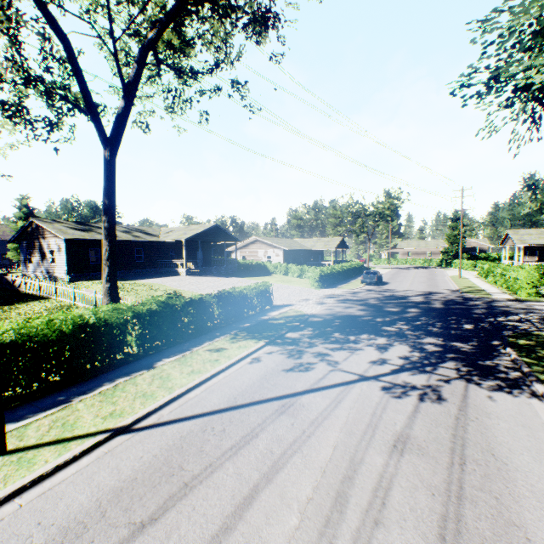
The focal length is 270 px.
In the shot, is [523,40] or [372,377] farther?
[372,377]

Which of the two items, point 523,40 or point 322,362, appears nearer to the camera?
point 523,40

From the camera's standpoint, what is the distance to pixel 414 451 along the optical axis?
5402 millimetres

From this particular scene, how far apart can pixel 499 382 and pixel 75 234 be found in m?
32.3

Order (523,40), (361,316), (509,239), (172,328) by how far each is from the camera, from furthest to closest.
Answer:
(509,239), (361,316), (172,328), (523,40)

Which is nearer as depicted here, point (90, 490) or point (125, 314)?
point (90, 490)

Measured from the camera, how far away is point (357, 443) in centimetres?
567

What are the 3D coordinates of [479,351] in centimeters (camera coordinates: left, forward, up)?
(-814, 1066, -311)

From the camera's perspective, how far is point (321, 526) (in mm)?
3965

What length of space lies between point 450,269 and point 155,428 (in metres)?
58.3

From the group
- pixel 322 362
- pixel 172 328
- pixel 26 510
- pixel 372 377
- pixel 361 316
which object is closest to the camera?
pixel 26 510

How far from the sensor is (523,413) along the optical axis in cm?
661

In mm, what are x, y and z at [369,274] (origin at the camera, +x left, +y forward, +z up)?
(-11131, 31109, -340)

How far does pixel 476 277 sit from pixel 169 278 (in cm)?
3984

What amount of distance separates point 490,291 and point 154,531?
30379 mm

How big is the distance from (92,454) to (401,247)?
83521mm

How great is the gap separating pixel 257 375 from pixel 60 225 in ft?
96.1

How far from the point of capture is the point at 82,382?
27.7 feet

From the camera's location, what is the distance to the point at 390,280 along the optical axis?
117ft

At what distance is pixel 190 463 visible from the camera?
17.1ft

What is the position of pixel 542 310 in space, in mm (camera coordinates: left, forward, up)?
(-17231, 17312, -2462)

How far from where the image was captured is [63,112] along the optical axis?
39.7 feet

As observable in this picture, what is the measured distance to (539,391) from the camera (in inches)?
297
